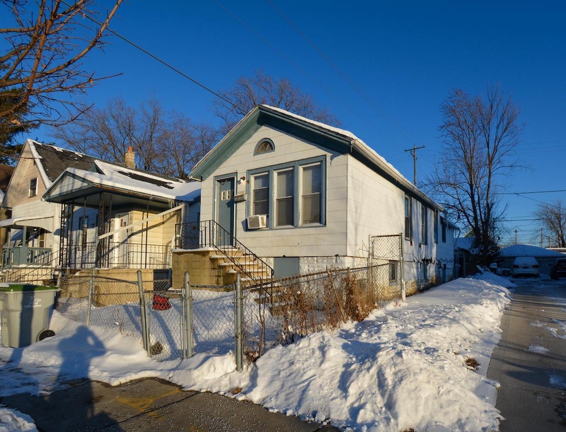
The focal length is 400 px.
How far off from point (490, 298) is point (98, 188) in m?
12.3

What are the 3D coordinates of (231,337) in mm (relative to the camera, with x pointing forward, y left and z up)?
(6535, 843, -1999)

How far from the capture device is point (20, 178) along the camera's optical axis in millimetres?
22688

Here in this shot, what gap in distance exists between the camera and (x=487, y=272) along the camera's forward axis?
86.1 feet

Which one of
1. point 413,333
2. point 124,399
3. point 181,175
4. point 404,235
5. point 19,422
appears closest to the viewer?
point 19,422

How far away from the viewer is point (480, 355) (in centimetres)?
565

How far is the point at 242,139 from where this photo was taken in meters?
12.6

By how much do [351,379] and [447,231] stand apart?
20.9 m

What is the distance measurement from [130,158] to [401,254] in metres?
17.8

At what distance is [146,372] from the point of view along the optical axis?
5457mm

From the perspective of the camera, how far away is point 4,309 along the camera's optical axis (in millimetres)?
7336

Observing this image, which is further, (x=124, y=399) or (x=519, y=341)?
(x=519, y=341)

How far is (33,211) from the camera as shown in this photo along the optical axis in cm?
2084

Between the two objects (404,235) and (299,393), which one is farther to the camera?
(404,235)

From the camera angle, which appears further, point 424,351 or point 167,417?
point 424,351

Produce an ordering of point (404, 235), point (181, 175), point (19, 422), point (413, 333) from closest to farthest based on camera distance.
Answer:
1. point (19, 422)
2. point (413, 333)
3. point (404, 235)
4. point (181, 175)

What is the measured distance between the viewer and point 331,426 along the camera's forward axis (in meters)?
3.79

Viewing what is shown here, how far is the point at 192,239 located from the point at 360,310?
27.2ft

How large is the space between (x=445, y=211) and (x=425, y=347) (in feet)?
56.2

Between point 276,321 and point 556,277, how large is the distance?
1160 inches

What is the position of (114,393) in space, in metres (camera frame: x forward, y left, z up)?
(4.85, 2.06, -2.17)

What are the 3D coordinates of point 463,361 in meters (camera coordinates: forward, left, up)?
(5.21, -2.37, -1.91)

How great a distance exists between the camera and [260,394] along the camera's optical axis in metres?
4.49
